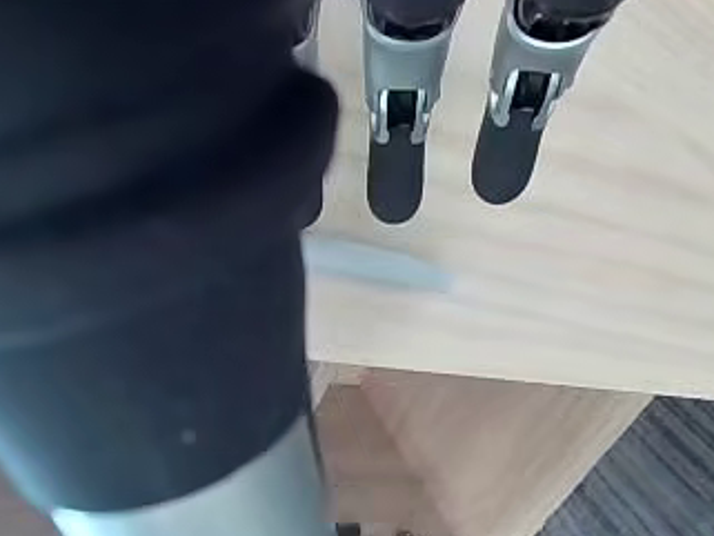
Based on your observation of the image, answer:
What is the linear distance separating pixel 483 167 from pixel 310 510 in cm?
9.0

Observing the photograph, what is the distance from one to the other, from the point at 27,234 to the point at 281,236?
3.2 centimetres

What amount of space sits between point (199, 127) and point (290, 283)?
30 millimetres

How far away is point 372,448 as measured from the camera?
94.1 cm

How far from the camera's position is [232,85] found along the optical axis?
0.259 feet

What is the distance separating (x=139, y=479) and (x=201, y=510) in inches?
0.54

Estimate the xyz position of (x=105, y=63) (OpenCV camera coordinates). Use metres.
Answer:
(-0.025, -0.020, 0.069)

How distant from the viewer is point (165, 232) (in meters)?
0.080

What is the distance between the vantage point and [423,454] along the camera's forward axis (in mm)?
938

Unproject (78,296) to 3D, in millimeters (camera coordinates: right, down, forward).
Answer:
(-33, 3, 79)

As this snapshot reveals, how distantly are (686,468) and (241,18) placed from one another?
808mm

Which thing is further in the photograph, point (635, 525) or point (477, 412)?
point (477, 412)

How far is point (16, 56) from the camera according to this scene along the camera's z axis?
0.213 feet

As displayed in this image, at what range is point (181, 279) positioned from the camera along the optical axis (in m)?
0.085

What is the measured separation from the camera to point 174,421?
9.8 cm

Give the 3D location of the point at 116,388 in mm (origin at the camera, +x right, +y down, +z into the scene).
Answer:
(-34, 17, 91)

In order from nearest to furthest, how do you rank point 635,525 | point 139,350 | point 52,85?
point 52,85, point 139,350, point 635,525

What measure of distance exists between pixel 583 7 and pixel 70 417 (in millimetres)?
91

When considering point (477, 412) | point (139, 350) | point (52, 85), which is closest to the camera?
point (52, 85)

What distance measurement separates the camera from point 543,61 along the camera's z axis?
131 mm

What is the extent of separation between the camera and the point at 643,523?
0.767 metres

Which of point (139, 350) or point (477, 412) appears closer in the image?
point (139, 350)

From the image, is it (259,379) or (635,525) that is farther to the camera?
(635,525)
